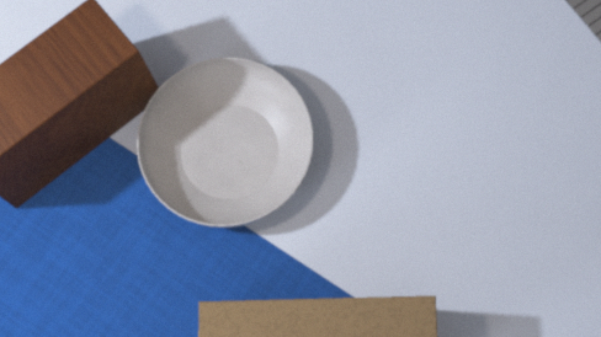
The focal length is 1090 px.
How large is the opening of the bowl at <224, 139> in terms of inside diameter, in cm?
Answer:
14.1
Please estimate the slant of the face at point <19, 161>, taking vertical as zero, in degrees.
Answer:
0
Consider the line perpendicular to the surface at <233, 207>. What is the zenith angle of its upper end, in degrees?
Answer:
27
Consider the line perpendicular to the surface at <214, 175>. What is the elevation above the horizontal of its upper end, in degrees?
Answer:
90
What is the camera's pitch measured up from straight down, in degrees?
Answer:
15
